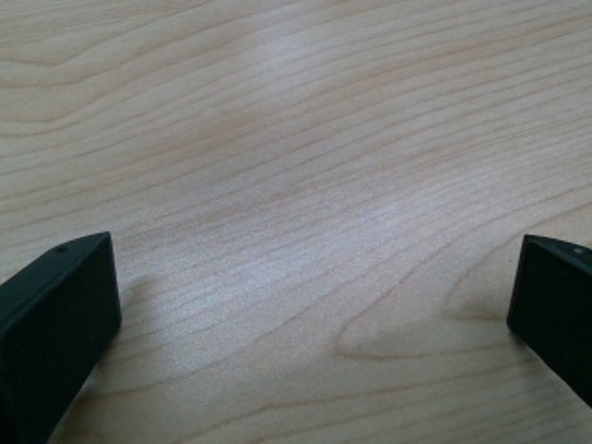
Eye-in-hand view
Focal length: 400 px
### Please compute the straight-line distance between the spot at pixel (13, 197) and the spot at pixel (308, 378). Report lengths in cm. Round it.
Approx. 9 cm

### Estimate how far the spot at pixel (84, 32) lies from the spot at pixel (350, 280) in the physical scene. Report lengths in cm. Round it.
Approx. 13 cm

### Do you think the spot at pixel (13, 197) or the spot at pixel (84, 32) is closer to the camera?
The spot at pixel (13, 197)

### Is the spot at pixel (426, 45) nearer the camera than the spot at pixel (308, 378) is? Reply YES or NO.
NO

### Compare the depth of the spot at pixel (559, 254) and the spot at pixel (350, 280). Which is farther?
The spot at pixel (350, 280)

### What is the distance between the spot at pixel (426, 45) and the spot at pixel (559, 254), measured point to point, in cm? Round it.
Approx. 9 cm

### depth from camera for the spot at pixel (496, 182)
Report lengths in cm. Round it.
Approx. 12 cm

